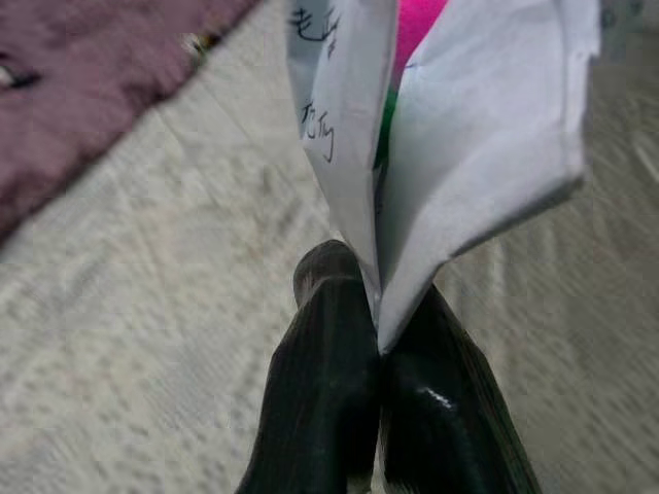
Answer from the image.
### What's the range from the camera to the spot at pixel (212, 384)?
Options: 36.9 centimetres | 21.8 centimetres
36.9 centimetres

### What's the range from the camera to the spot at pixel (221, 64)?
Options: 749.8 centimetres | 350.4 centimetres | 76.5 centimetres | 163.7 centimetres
76.5 centimetres

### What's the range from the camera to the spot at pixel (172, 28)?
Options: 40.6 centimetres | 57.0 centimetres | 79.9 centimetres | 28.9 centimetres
79.9 centimetres

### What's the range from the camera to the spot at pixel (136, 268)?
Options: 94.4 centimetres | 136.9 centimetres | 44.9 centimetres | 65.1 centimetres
44.9 centimetres

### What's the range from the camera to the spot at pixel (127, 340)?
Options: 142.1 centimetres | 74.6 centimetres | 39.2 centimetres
39.2 centimetres

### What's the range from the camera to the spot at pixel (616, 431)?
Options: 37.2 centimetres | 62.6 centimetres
37.2 centimetres

